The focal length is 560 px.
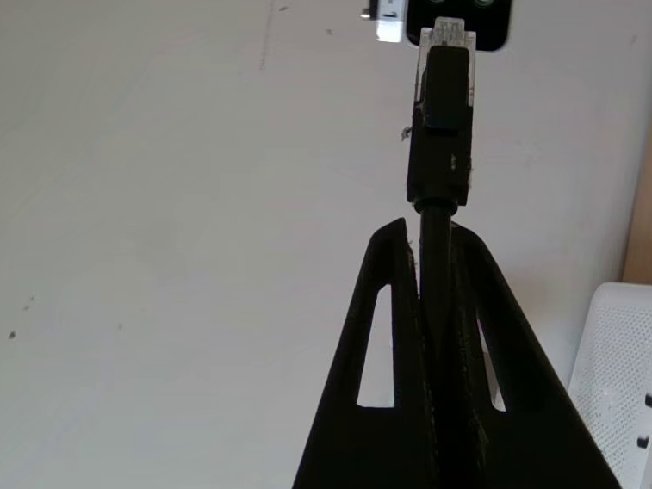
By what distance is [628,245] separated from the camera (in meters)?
0.53

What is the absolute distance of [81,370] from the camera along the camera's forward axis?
0.47 meters

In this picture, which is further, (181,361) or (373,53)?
(373,53)

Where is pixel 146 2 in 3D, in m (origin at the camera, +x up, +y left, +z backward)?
(0.218, 0.160, -0.526)

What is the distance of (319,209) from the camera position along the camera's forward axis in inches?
20.01

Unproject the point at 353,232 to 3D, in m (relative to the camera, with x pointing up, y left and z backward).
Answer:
(0.011, -0.026, -0.508)

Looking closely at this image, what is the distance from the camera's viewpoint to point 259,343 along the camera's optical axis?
0.49 m

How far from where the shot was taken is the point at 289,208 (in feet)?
1.66

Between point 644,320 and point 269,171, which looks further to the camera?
point 269,171

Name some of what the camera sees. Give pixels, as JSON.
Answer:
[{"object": "ethernet cable", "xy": [437, 133]}]

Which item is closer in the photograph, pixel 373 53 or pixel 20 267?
pixel 20 267

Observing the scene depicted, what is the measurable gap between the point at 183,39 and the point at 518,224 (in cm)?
35.3

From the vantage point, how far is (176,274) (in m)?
0.49

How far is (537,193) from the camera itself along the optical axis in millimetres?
529

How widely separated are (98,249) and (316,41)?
0.27 m

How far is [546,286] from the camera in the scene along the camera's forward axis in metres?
0.52

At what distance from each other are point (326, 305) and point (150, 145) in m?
0.21

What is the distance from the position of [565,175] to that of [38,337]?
0.49 meters
